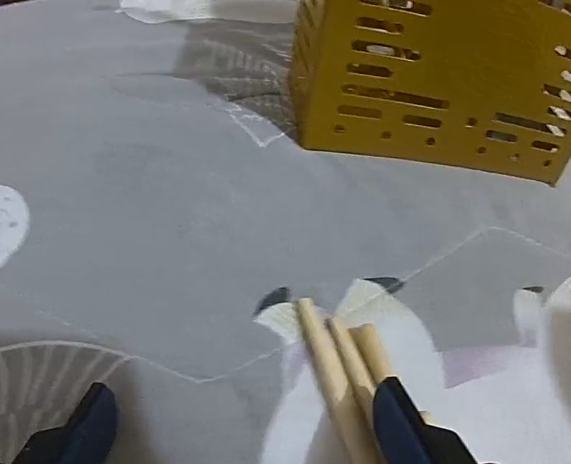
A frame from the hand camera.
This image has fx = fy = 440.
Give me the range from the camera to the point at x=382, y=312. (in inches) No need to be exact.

roughly 6 inches

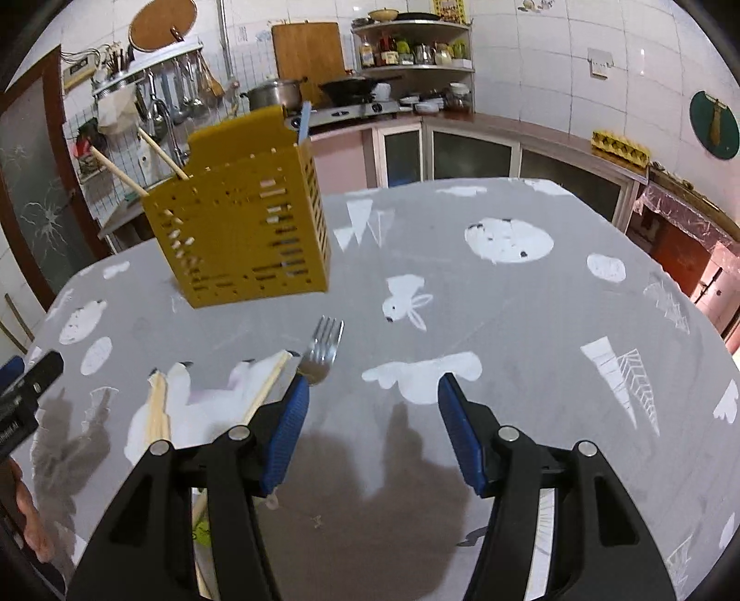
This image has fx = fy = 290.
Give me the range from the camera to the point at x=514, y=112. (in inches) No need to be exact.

roughly 50 inches

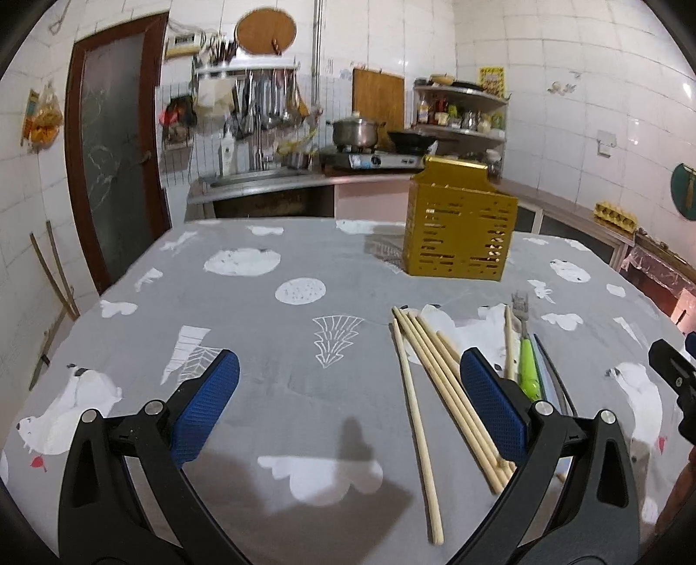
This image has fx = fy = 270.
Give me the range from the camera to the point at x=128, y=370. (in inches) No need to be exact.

roughly 7 inches

